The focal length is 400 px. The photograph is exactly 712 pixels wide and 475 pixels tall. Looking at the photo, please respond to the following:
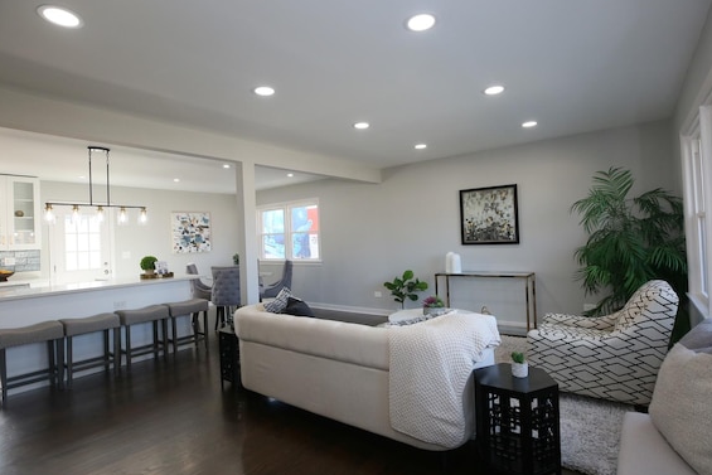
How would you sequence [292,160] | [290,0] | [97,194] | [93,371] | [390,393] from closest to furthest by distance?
[290,0]
[390,393]
[93,371]
[292,160]
[97,194]

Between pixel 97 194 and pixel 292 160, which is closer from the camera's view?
pixel 292 160

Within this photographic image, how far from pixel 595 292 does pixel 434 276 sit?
215 centimetres

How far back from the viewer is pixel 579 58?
2696 millimetres

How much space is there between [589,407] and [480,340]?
1259 mm

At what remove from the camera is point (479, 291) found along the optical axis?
5725mm

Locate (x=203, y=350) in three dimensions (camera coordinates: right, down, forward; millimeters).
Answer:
(-1885, 1403, 4931)

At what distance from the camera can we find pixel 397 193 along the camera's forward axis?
6.54 m

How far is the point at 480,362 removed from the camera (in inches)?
95.9

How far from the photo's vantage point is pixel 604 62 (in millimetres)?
2774

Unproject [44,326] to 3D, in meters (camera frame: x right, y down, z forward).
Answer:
(-2.86, 0.82, 3.66)

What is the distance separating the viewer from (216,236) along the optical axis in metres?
9.10

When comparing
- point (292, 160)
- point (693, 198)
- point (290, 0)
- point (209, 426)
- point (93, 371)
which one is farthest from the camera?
point (292, 160)

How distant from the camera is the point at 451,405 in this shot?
2116 mm

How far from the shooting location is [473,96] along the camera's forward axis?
11.0 feet

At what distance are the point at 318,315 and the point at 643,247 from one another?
15.9 ft

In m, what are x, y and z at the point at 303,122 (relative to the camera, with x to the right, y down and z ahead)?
(-0.52, -1.13, 3.92)

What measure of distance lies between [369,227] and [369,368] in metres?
4.62

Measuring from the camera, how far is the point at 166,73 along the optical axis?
8.75ft

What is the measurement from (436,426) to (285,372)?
122 centimetres

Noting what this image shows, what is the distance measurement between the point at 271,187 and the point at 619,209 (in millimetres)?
6226

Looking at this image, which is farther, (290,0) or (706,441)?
(290,0)

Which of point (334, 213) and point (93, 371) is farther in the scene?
point (334, 213)
